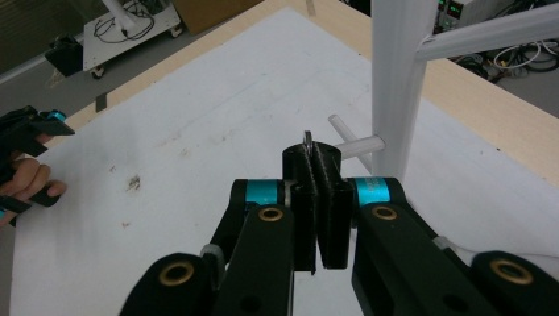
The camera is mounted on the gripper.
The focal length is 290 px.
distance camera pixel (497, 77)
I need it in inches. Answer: Estimated at 41.9 inches.
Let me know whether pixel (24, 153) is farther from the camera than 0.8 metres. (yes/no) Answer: No
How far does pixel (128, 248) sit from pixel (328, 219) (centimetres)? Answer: Straight line: 30.3 centimetres.
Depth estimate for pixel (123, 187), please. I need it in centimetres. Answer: Its depth is about 36.2 centimetres.
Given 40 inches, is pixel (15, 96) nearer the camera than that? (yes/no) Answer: No
